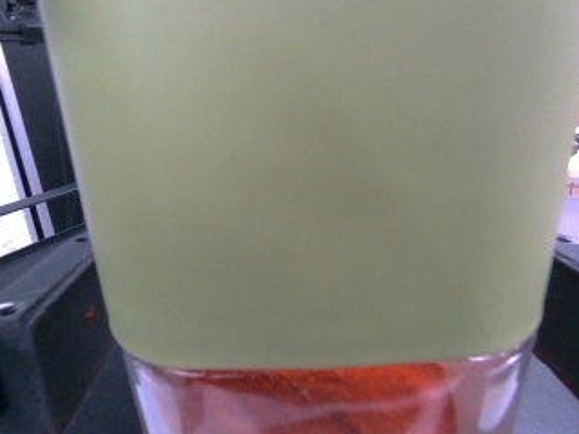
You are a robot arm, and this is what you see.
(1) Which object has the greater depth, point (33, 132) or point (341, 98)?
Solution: point (33, 132)
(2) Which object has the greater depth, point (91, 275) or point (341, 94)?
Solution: point (91, 275)
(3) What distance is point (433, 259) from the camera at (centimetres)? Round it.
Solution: 5 centimetres
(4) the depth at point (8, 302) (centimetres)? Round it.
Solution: 6 centimetres
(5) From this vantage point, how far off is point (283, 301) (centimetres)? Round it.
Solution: 5 centimetres
